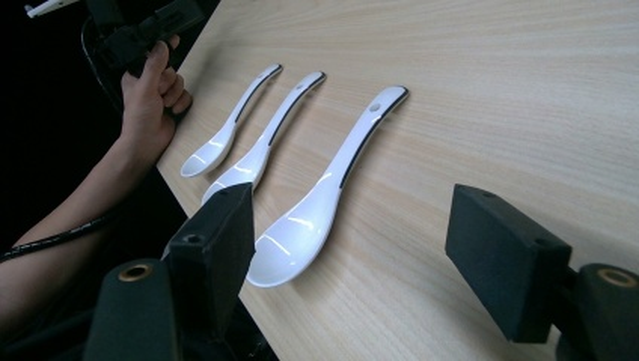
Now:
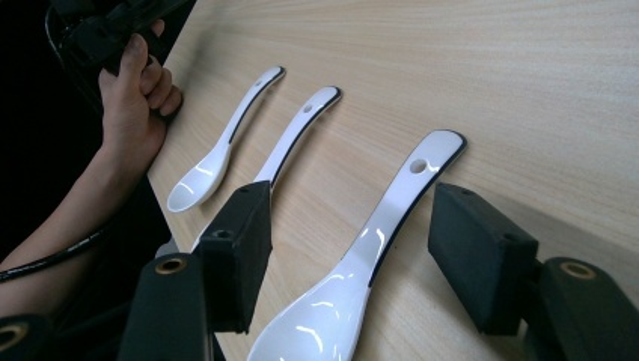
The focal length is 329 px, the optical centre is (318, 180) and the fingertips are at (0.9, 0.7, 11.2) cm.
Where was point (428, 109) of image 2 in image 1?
[385, 76]
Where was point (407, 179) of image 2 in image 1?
[366, 118]
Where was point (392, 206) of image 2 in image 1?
[355, 135]
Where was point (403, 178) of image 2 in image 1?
[363, 117]
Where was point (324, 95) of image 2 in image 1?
[312, 77]
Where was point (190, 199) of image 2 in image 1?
[201, 167]
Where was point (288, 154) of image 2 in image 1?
[282, 122]
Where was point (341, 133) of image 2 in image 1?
[324, 102]
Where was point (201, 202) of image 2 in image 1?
[207, 171]
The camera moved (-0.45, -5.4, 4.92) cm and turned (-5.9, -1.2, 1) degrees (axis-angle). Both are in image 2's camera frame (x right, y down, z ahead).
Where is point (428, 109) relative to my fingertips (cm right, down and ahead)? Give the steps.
Same point in image 1: (385, 76)
Lens distortion: small
Corrected for the turn = (385, 76) rotated by (5.9, 1.2, -1) degrees = (393, 35)
Parallax in y = 35 - 109 = -74 px
Pixels from centre = 35 - 180 = -145 px
Depth = (focal length * move down - pixels from centre * move ahead) / parallax = (329 * (-5.4) - (-145) * 4.92) / (-74) = (-1776.6 - (-713.4)) / (-74) = -1063.2 / (-74) = 14.4 cm
Right of the camera = (x - centre x) * depth / focal length = (428 - 318) * 14.4 / 329 = 4.8 cm
Down from the camera = (y - centre y) * depth / focal length = (109 - 180) * 14.4 / 329 = -3.1 cm
Offset = (right, down, depth) - fingertips = (4.8, -3.1, 14.4) - (0.9, 0.7, 11.2) = (3.9, -3.8, 3.2) cm
Between the fingers? no
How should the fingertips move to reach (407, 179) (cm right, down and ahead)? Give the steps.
Same point in image 1: (366, 118)
Lens distortion: small
Corrected for the turn = (366, 118) rotated by (5.9, 1.2, -1) degrees = (373, 81)
Parallax in y = 81 - 179 = -98 px
Pixels from centre = 81 - 180 = -99 px
Depth = (focal length * move down - pixels from centre * move ahead) / parallax = (329 * (-5.4) - (-99) * 4.92) / (-98) = (-1776.6 - (-487.08)) / (-98) = -1289.52 / (-98) = 13.2 cm
Right of the camera = (x - centre x) * depth / focal length = (407 - 318) * 13.2 / 329 = 3.6 cm
Down from the camera = (y - centre y) * depth / focal length = (179 - 180) * 13.2 / 329 = 0.0 cm
Offset = (right, down, depth) - fingertips = (3.6, 0.0, 13.2) - (0.9, 0.7, 11.2) = (2.7, -0.7, 2.0) cm
Between the fingers? no
